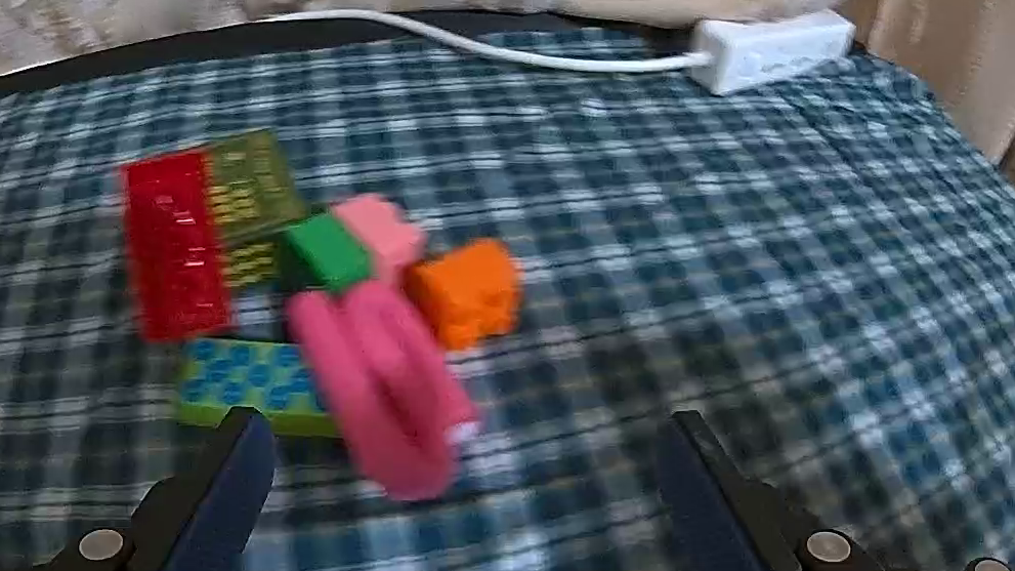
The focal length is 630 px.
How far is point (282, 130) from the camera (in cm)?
33.0
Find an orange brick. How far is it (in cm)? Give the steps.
Position in the image: (467, 290)
Opposite edges: (450, 253), (485, 337)
Size in the image = sqrt((485 - 450)**2 + (337 - 253)**2) = 91 px
True size ~ 3.4 cm
Depth = focal length * true size / size in the image = 630 * 3.4 / 91 = 23.5 cm
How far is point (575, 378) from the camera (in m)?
0.230
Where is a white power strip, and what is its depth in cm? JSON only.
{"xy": [741, 54], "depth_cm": 38.0}
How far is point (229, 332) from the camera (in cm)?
23.4
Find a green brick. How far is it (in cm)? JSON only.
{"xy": [319, 253], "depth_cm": 22.6}
